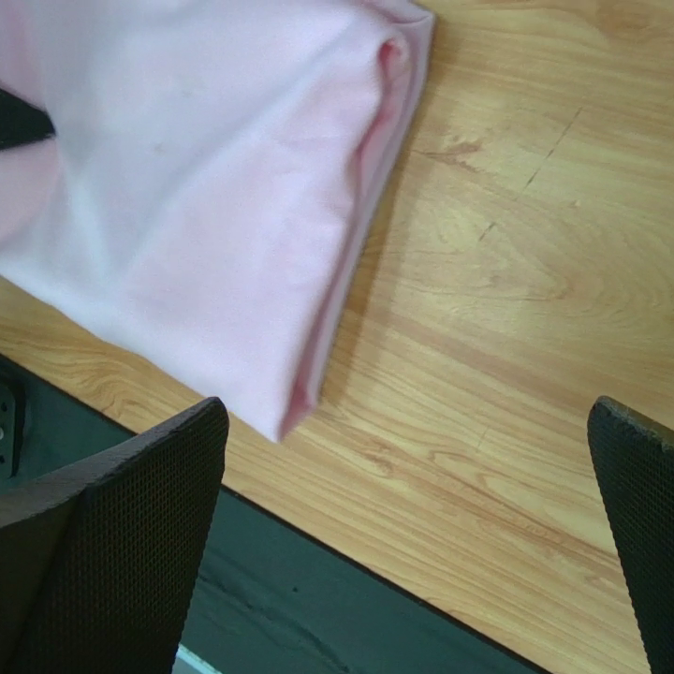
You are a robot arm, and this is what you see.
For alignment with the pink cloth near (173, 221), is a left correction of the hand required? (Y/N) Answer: Y
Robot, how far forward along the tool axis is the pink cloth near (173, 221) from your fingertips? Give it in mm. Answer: 146 mm
